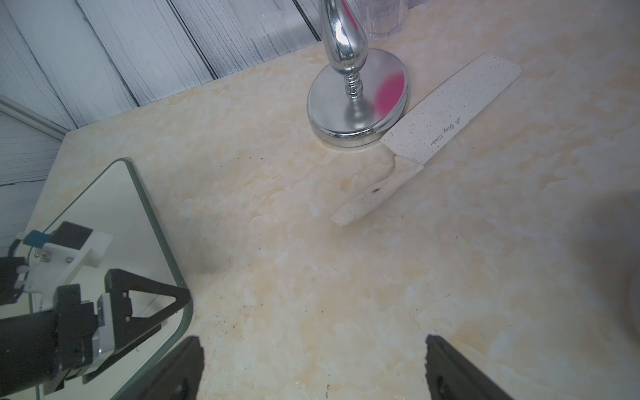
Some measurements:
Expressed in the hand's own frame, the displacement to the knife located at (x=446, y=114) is 162 millimeters to the right, 59 millimeters up and 241 millimeters forward.
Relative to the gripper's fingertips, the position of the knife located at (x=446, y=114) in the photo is higher.
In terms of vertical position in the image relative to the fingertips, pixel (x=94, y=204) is further up.
